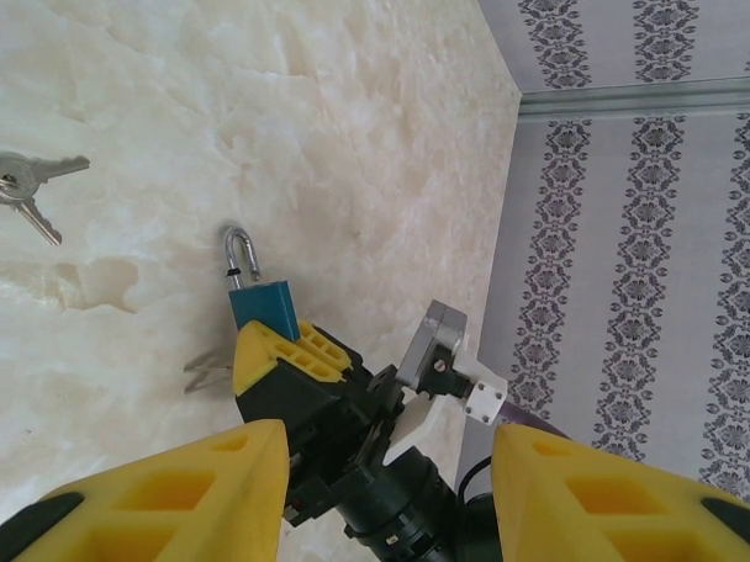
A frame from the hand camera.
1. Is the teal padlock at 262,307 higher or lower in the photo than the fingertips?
higher
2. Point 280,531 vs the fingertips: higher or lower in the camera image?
lower
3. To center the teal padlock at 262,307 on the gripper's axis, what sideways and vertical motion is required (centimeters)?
left: 7.3, down: 6.9
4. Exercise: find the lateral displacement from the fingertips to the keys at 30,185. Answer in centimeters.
left: 15.1
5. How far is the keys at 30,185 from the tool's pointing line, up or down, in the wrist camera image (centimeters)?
up: 1.6
